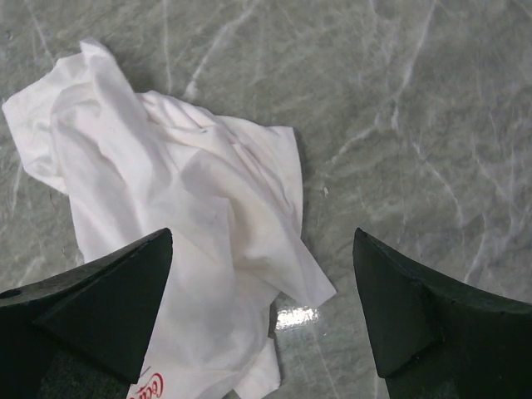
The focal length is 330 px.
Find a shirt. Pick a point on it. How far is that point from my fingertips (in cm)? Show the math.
Where the fingertips would meet: at (260, 238), depth ≈ 14.9 cm
Shirt: at (191, 191), depth ≈ 29.3 cm
Ahead = object depth − fingertip depth = 29.3 − 14.9 = 14.4 cm
Right of the fingertips ≈ -6.7 cm
Down from the fingertips ≈ -2.4 cm
Straight-line distance = √(ahead² + right² + down²) = √(14.4² + (-6.7)² + (-2.4)²) = 16.1 cm
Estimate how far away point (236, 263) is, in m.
0.312
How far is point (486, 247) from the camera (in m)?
0.278
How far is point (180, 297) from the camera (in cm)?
30.5
